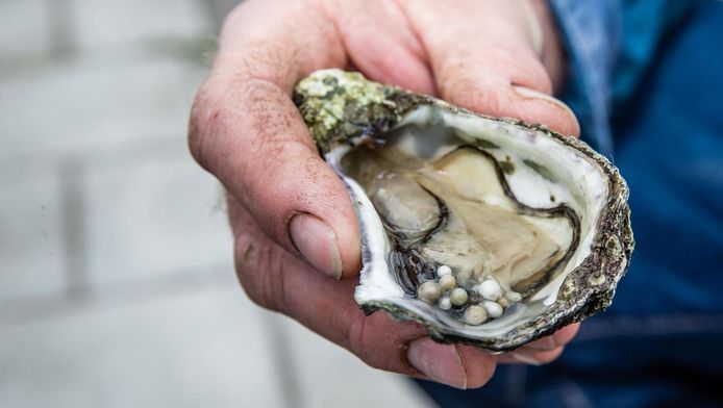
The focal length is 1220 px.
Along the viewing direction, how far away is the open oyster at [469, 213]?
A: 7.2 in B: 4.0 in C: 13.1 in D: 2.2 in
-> C
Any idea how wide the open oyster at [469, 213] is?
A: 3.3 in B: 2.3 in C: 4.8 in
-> B
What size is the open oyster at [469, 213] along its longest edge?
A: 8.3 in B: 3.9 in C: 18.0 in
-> B
